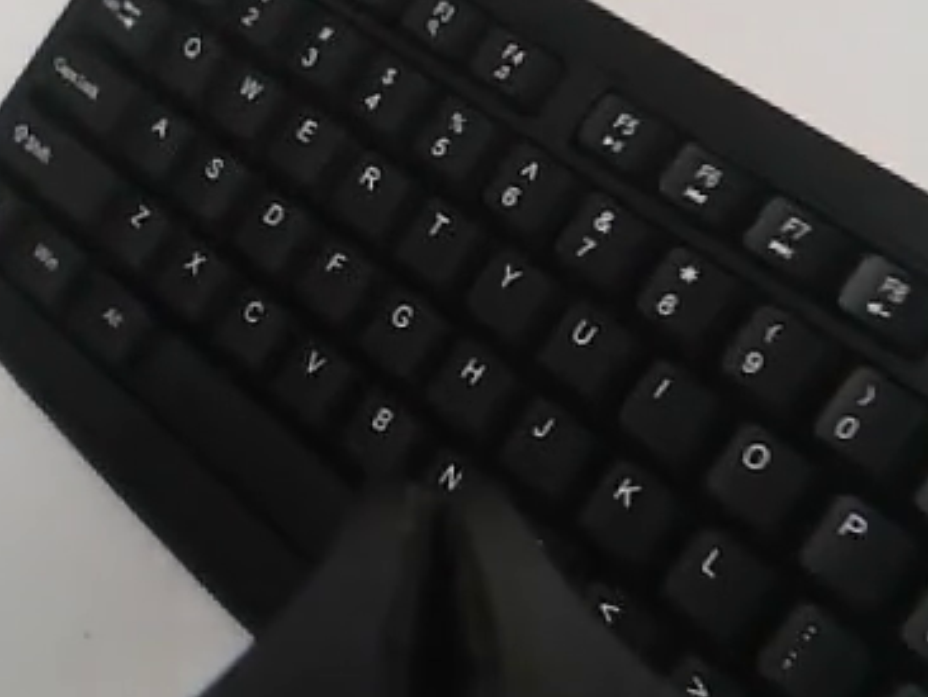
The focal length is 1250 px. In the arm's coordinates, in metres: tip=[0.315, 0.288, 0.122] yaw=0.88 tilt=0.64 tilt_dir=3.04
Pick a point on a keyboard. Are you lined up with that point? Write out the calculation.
Keyboard: at (333, 209)
Where the gripper would land, going straight down: (653, 574)
Gap right in the picture ~ -0.068 m
Gap up in the picture ~ 0.072 m
Picture right, in the arm's axes = (cos(yaw), sin(yaw)) = (cos(0.88), sin(0.88)) = (0.637, 0.771)
Picture up, in the arm's axes = (-sin(yaw), cos(yaw)) = (-0.771, 0.637)
Move = gap right * picture right + gap up * picture up = -0.068 * (0.637, 0.771) + 0.072 * (-0.771, 0.637) = (-0.099, -0.007) m
Goal = tip + move = (0.315, 0.288) + (-0.099, -0.007) = (0.216, 0.281) m
Distance to move = sqrt((-0.099)**2 + (-0.007)**2) = 0.099 m
Lined up (within 0.02 m)? 0.099 >= 0.02, so no
